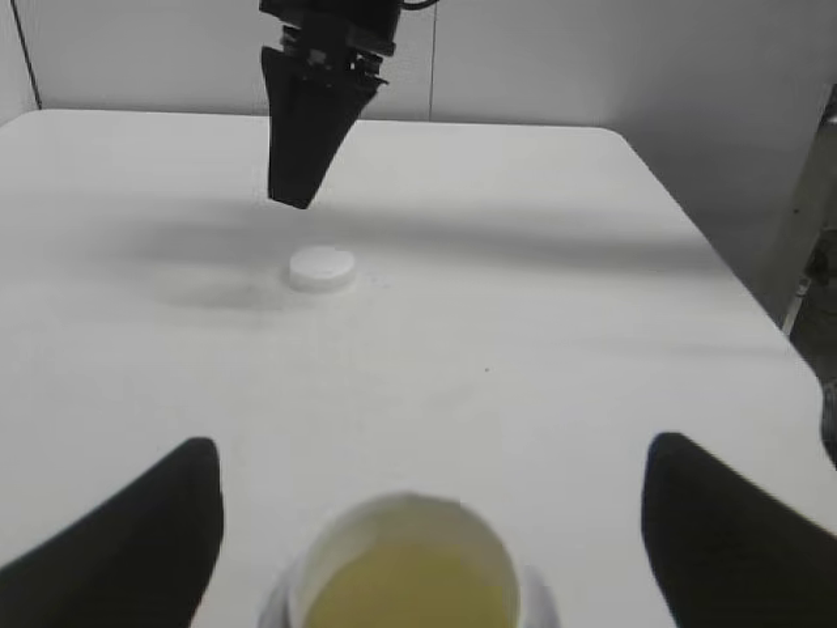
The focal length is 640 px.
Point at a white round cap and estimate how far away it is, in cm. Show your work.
Pixel: (318, 268)
Edge pixels: (288, 269), (355, 269)
Span in pixels = 355 - 288 = 67 px
Real span ≈ 4.3 cm
Distance from the camera = focal length × real span / span in pixels = 640 × 4.3 / 67 = 41.1 cm
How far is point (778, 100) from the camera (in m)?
0.730
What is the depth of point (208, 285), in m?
0.411
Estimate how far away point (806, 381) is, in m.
0.353
